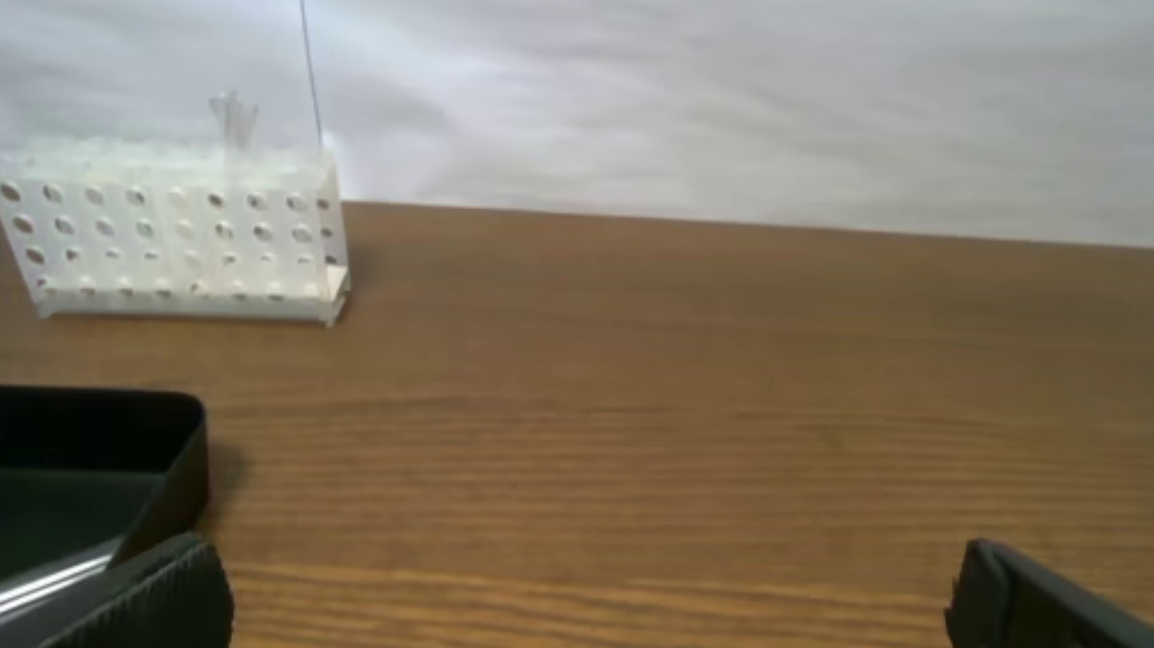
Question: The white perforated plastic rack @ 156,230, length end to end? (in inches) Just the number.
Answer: 7.6

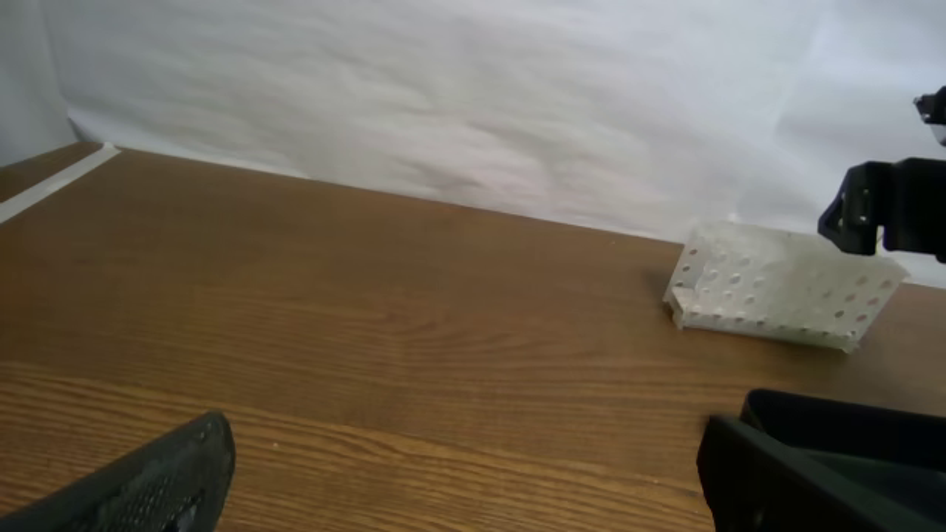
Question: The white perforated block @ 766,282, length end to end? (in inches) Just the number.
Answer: 7.6

